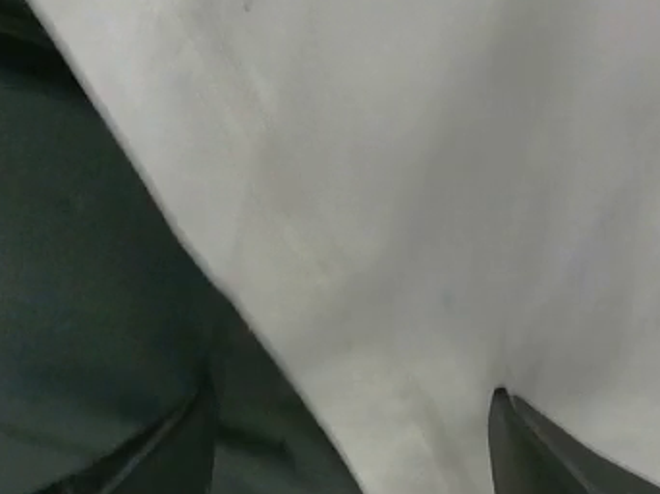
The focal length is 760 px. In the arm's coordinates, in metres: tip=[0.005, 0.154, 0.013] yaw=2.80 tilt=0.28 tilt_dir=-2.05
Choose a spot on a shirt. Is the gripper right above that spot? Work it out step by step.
Shirt: at (556, 130)
Spot straight below the gripper: (349, 400)
Gap right in the image ≈ 0.036 m
Gap up in the image ≈ 0.053 m
Image right, in the arm's axes = (cos(yaw), sin(yaw)) = (cos(2.80), sin(2.80)) = (-0.942, 0.335)
Image up, in the arm's axes = (-sin(yaw), cos(yaw)) = (-0.335, -0.942)
Move = gap right × image right + gap up × image up = 0.036 × (-0.942, 0.335) + 0.053 × (-0.335, -0.942) = (-0.052, -0.038) m
Target = tip + move = (0.005, 0.154) + (-0.052, -0.038) = (-0.047, 0.116) m
Length of the move = √((-0.052)² + (-0.038)²) = 0.064 m
Lined up (within 0.02 m)? 0.064 ≥ 0.02, so no
